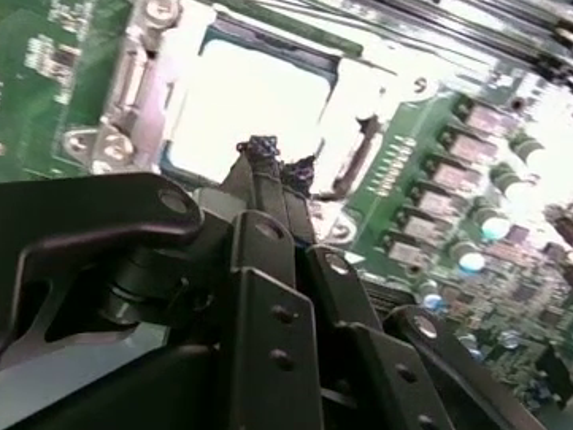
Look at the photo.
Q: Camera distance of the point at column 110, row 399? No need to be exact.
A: 7 cm.
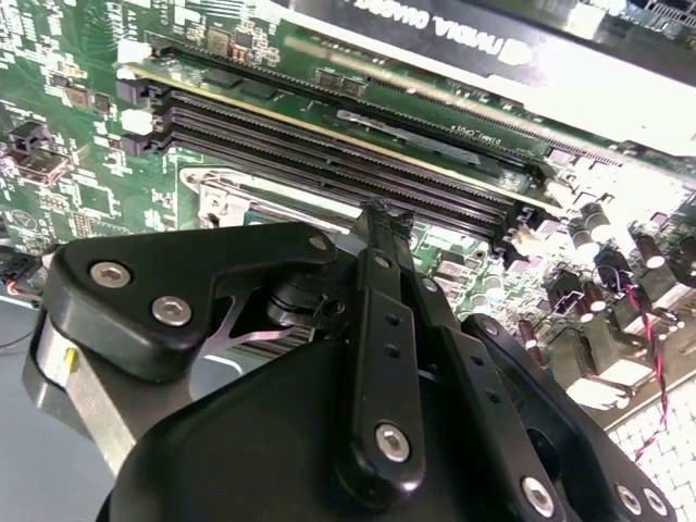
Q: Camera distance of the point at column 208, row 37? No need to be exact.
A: 14 cm.
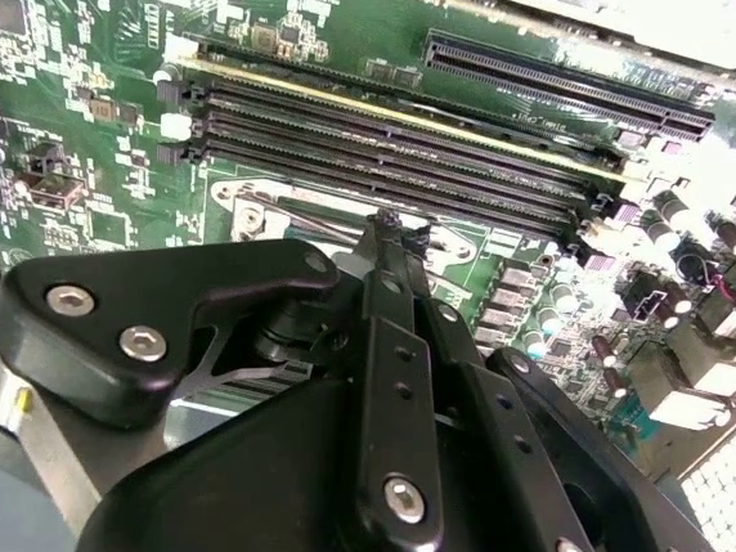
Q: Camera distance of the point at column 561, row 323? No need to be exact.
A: 21 cm.
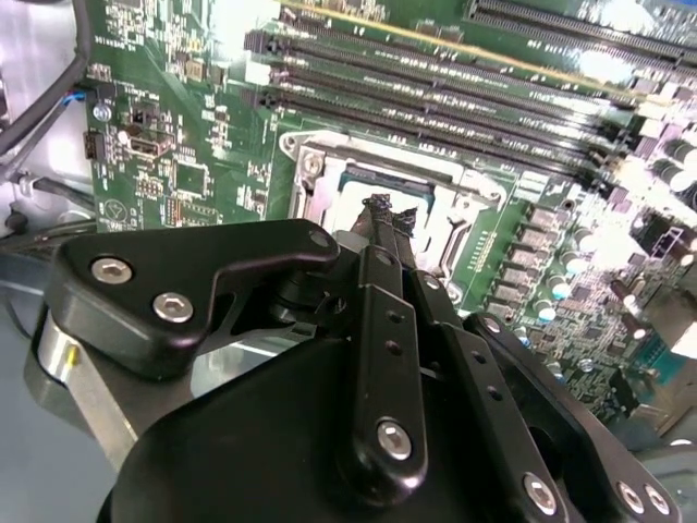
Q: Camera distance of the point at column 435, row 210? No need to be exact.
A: 19 cm.
